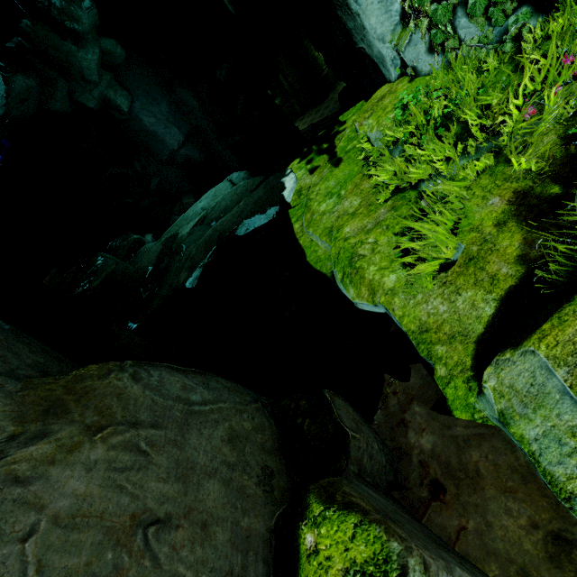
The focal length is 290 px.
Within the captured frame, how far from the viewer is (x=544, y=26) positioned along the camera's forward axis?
3023 mm

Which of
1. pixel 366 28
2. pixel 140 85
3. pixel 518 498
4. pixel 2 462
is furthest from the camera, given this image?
pixel 140 85

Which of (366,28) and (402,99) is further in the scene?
(366,28)

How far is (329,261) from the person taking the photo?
4848mm

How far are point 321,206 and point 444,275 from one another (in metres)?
3.43

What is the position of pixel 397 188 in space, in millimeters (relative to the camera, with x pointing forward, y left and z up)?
(4297, -1618, 1484)

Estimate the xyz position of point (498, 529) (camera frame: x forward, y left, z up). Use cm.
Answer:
(169, -123, -142)

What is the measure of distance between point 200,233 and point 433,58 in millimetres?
8526

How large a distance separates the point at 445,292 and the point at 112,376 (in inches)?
109

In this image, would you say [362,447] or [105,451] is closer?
[105,451]

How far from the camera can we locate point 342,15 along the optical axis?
461 centimetres

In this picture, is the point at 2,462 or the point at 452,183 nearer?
the point at 2,462

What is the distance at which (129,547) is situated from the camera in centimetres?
119

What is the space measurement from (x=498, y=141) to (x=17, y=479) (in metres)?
4.14

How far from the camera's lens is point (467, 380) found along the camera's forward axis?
2320mm

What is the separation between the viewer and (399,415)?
271cm

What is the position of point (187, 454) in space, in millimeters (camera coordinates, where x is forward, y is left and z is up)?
(1684, 587, -971)

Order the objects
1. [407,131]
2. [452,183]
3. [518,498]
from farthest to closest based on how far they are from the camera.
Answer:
1. [407,131]
2. [452,183]
3. [518,498]

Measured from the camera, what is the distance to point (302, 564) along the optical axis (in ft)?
4.04

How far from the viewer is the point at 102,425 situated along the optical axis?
1501mm

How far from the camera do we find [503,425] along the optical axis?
1924 millimetres

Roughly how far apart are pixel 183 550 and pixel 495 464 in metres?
1.92

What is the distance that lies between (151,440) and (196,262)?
7.58 metres
